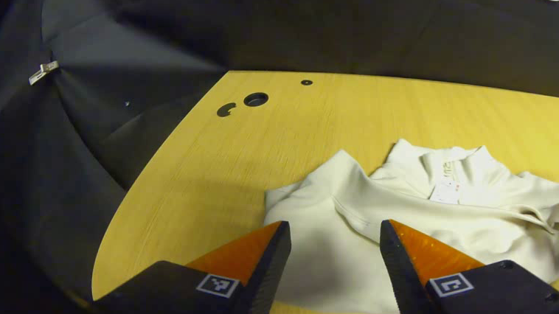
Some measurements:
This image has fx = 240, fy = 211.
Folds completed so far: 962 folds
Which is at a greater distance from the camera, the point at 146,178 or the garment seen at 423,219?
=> The point at 146,178
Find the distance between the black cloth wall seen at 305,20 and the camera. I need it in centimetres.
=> 33.9cm
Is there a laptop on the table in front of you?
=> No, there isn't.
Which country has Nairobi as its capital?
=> Kenya
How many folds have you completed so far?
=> 962 folds
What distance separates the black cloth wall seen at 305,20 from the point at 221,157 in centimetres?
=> 30.3cm
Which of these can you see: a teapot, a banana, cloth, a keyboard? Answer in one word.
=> Cloth
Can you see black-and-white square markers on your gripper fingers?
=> Yes, I can.
